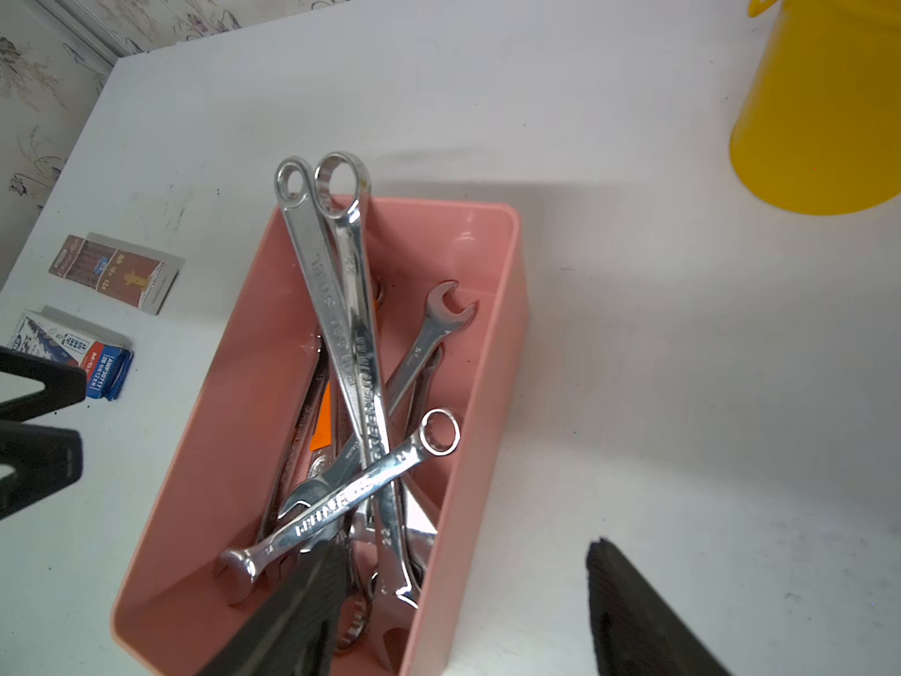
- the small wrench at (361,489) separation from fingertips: 5 in.
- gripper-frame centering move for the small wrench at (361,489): 2 in to the left, then 3 in down.
